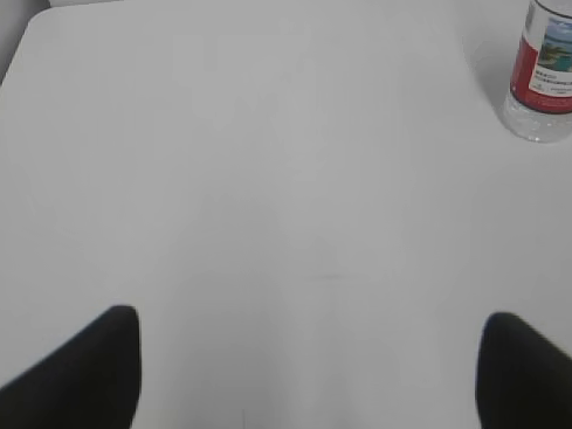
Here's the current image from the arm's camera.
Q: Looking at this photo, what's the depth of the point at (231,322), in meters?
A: Approx. 0.396 m.
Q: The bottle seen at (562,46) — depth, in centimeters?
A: Approx. 39.6 cm.
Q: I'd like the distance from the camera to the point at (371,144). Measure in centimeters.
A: Approx. 49.2 cm.
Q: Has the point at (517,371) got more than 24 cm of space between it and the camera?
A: No.
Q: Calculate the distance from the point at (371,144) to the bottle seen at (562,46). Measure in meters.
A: Approx. 0.164 m.
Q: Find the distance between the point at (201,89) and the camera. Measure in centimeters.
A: Approx. 56.3 cm.
